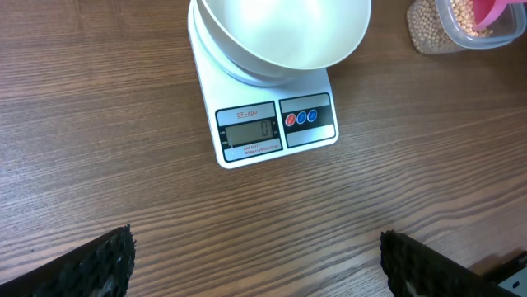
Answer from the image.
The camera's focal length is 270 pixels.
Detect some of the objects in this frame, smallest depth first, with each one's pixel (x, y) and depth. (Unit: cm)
- white bowl: [282, 39], 28.6 cm
- white digital kitchen scale: [253, 119], 28.6 cm
- clear plastic container: [433, 25], 36.1 cm

